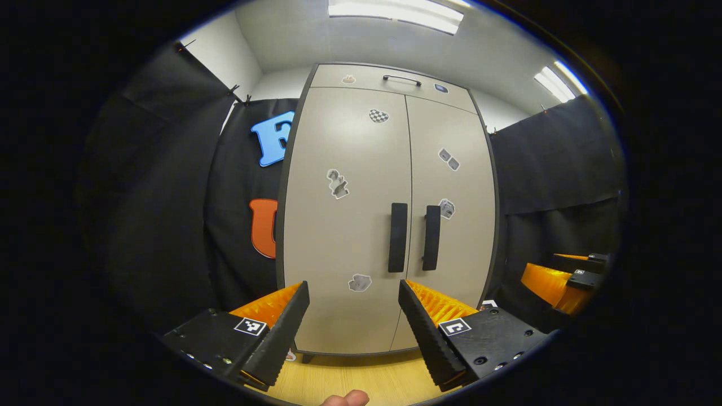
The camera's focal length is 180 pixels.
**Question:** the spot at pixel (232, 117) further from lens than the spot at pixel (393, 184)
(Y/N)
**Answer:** Y

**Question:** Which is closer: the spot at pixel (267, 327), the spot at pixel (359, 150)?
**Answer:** The spot at pixel (267, 327)

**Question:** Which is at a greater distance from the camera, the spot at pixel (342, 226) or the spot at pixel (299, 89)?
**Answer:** The spot at pixel (299, 89)

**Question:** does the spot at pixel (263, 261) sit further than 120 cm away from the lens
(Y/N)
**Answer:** N

